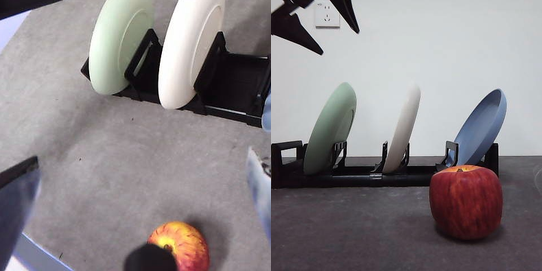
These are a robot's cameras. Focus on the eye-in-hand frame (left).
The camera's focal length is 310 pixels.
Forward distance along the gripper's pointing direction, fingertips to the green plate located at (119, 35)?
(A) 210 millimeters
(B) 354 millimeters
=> B
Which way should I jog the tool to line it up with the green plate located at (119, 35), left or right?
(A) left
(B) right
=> A
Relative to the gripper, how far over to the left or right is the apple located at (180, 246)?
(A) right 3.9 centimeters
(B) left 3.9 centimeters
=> A
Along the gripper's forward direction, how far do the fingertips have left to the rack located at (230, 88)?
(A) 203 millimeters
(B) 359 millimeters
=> B
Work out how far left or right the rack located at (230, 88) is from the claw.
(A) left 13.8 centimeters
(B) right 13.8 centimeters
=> B
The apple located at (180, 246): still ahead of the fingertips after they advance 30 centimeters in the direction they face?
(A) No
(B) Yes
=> A
